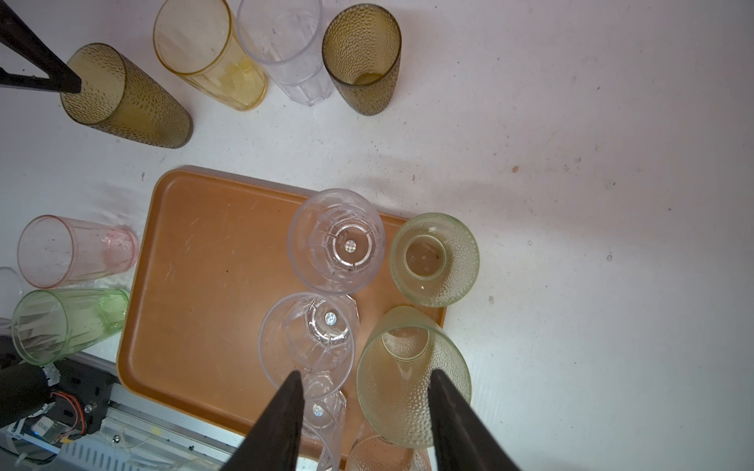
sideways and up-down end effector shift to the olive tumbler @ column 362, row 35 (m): 0.00 right, 0.14 up
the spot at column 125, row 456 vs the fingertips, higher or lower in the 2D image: lower
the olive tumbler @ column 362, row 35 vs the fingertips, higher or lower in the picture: higher
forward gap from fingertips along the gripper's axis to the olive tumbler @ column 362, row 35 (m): 0.26
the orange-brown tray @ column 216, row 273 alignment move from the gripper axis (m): 0.18 left, 0.10 down
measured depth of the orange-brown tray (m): 0.33
